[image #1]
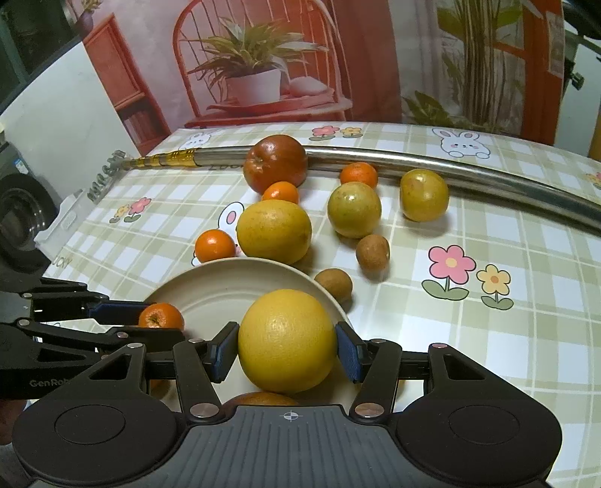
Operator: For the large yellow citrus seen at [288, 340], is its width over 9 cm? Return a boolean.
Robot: False
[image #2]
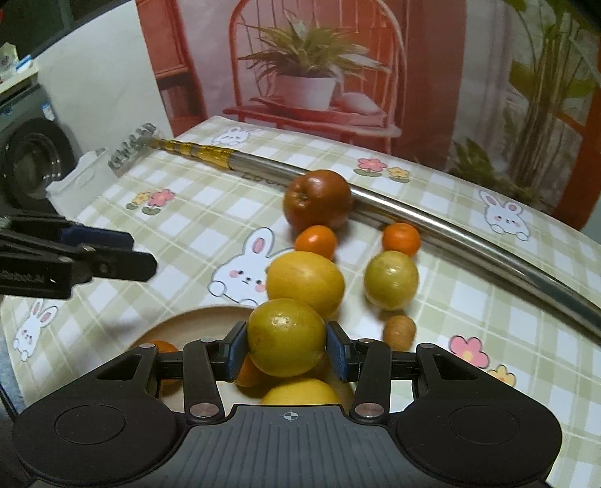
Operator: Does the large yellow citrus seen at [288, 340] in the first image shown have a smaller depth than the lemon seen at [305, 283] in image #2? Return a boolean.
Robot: True
